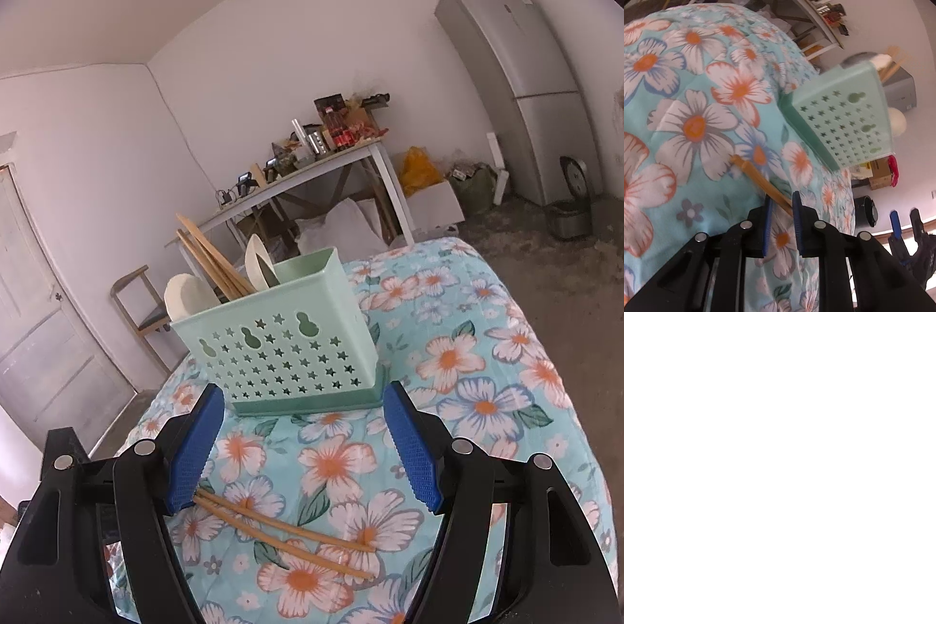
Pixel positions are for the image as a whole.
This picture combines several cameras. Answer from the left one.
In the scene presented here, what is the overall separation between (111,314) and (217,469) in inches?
69.85

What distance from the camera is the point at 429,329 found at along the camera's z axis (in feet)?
0.98

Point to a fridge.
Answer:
(532, 96)

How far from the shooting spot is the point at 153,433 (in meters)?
0.35

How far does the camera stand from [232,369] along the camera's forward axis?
296 mm

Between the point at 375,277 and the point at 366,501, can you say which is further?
the point at 375,277

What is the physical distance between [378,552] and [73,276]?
2.00 m

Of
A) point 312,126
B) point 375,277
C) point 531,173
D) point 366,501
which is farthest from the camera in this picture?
point 312,126

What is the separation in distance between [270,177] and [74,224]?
4.373 feet

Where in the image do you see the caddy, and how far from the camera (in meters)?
[282,355], 0.263 meters

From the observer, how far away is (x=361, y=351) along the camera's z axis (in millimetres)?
245

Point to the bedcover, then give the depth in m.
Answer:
(489, 384), 0.206 m

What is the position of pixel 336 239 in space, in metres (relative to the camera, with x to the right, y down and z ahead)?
(0.141, -0.418, 1.671)

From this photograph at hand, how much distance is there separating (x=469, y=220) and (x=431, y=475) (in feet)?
6.89

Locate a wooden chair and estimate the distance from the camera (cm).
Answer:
(143, 307), 172.1 cm

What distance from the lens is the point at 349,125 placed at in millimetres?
1526

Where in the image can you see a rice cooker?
(571,211)

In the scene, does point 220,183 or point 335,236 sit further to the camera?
point 220,183

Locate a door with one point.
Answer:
(9, 298)

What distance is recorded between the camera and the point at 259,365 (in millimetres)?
279

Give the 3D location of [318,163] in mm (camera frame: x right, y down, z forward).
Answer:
(26, -576, 1047)

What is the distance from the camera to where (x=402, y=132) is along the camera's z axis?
1.84 meters

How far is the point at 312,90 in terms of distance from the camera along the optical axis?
6.003 ft
